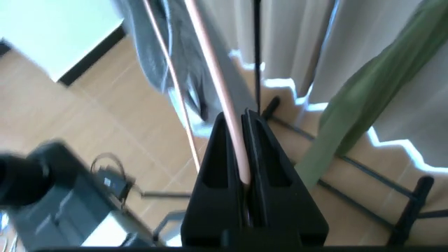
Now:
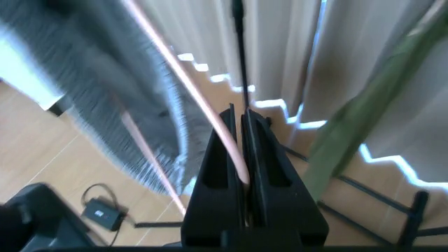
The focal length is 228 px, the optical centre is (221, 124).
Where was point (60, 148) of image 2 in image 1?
[70, 118]
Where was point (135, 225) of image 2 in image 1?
[141, 195]
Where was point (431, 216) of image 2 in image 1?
[434, 200]
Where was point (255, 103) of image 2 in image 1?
[265, 82]
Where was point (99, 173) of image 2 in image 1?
[107, 144]
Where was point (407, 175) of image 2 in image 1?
[414, 159]
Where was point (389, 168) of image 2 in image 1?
[396, 151]
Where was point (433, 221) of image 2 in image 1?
[436, 204]
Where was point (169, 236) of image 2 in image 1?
[174, 207]
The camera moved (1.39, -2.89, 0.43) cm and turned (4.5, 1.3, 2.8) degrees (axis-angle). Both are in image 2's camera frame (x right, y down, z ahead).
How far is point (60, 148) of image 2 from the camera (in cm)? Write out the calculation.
Match in image 1: (70, 118)
Lens distortion: small
With the camera's turn undone = (70, 118) rotated by (-4.5, -1.3, -2.8) degrees = (62, 144)
Disparity in y = 144 - 148 = -4 px, too small to triangulate
Depth ≈ 142.7 cm
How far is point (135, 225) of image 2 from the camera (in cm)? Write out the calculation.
Match in image 1: (141, 195)
Lens distortion: small
With the camera's turn undone = (141, 195) rotated by (-4.5, -1.3, -2.8) degrees = (137, 220)
Disparity in y = 220 - 225 = -5 px, too small to triangulate
Depth ≈ 113.9 cm
